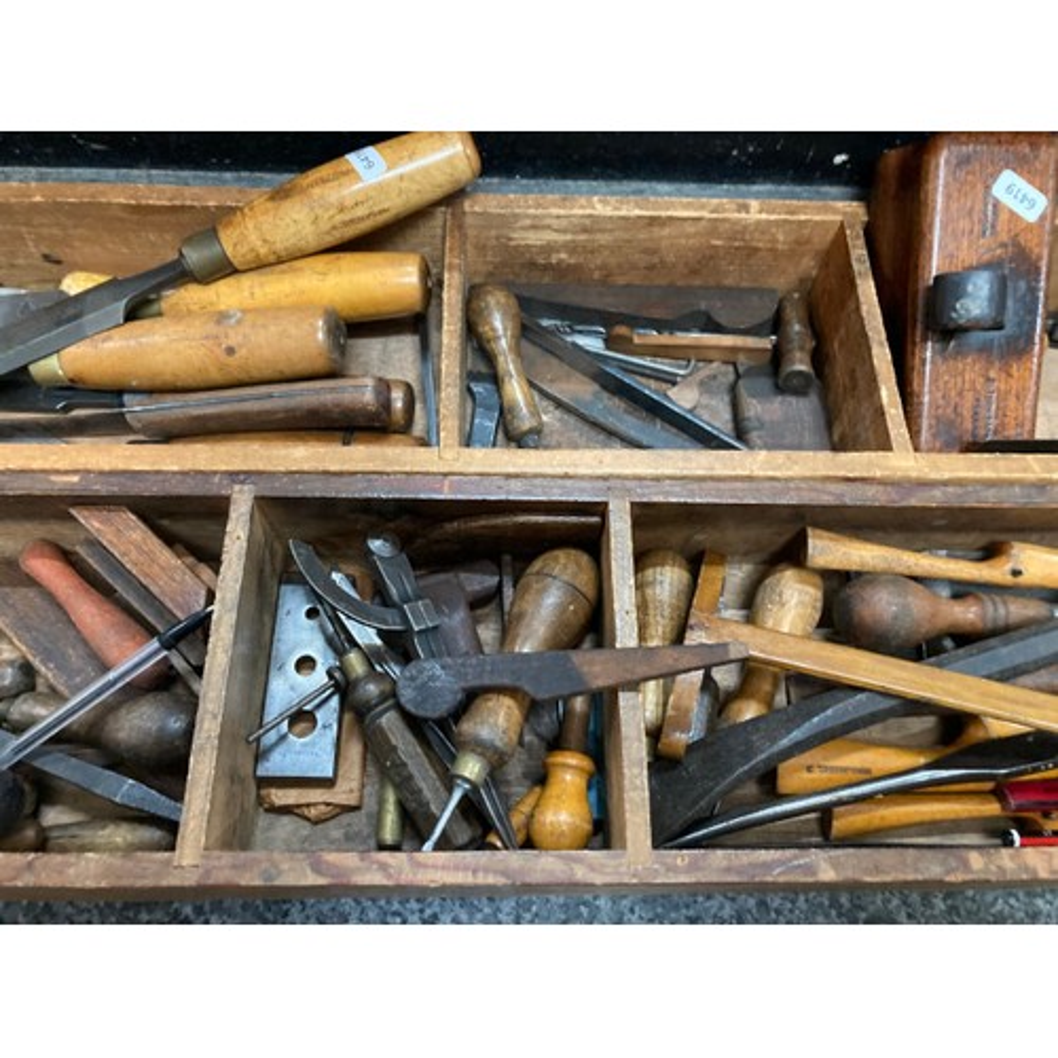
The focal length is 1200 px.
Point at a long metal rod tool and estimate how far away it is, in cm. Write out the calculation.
Location: (631, 388)
Edges: (523, 326), (743, 449)
Span in pixels = sqrt((743 - 523)^2 + (449 - 326)^2) = 252 px
True span: about 11.6 cm
Depth = focal length * true span / span in pixels = 1200 * 11.6 / 252 = 55.2 cm
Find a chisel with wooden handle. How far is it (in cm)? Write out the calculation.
Location: (297, 288)
Edges: (60, 288), (428, 284)
Span in pixels = sqrt((428 - 60)^2 + (288 - 284)^2) = 368 px
True span: about 16.0 cm
Depth = focal length * true span / span in pixels = 1200 * 16.0 / 368 = 52.2 cm
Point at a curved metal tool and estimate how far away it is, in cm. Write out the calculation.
Location: (358, 606)
Edges: (290, 553), (434, 627)
Span in pixels = sqrt((434 - 290)^2 + (627 - 553)^2) = 162 px
True span: about 6.4 cm
Depth = focal length * true span / span in pixels = 1200 * 6.4 / 162 = 47.4 cm
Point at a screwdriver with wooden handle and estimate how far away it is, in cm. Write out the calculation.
Location: (527, 631)
Edges: (428, 849), (578, 549)
Span in pixels = sqrt((578 - 428)^2 + (849 - 549)^2) = 335 px
True span: about 13.5 cm
Depth = focal length * true span / span in pixels = 1200 * 13.5 / 335 = 48.4 cm
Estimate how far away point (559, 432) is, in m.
0.56
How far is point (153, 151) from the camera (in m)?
0.58
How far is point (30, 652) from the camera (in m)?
0.50
